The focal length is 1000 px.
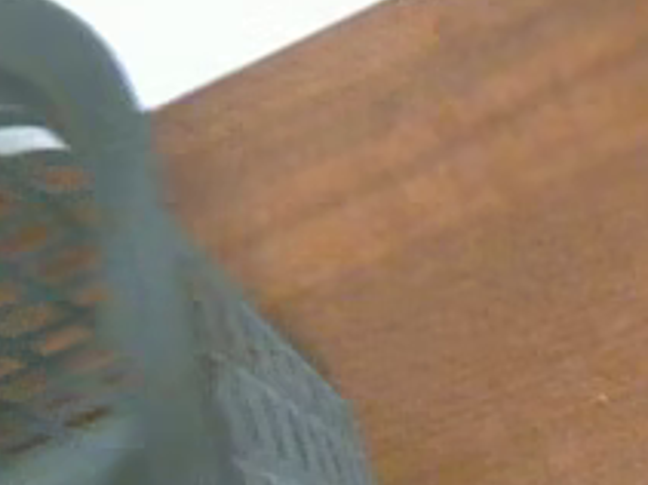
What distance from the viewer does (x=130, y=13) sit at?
1.794 feet

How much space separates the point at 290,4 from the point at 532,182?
171 millimetres

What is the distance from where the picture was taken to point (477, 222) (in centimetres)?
51.0

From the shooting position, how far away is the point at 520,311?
48.4cm

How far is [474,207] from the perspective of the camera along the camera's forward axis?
1.685 feet

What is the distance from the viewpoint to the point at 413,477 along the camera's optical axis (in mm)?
476

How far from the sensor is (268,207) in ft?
1.843

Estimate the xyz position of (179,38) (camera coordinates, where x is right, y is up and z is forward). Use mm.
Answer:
(-76, 110, 571)

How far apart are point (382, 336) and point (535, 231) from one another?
94mm

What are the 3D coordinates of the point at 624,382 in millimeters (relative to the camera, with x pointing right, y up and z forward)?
(142, -65, 452)

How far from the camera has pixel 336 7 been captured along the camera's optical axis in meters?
0.581

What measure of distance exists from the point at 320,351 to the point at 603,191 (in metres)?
0.165

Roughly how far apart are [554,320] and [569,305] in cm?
1.1

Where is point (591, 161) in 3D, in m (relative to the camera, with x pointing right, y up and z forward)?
(0.135, 0.041, 0.498)

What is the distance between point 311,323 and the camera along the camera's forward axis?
0.527m

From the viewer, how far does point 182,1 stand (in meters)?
0.549
